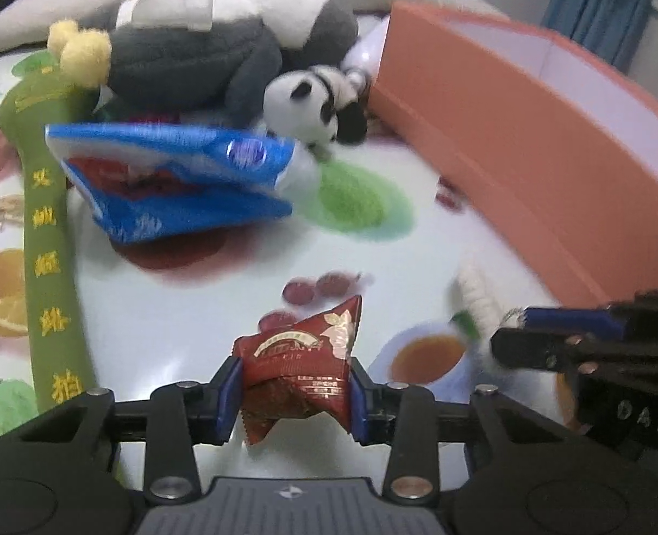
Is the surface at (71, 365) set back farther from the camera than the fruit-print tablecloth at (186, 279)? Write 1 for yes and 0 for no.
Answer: 0
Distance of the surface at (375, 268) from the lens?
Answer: Maybe 0.256 m.
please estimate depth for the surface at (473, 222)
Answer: Maybe 0.307 m.
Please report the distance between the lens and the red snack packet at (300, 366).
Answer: Estimated at 0.132 m.
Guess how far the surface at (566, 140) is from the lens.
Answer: The camera is 0.225 m from the surface at (566, 140).
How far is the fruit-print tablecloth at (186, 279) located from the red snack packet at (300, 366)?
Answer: About 0.124 m apart.
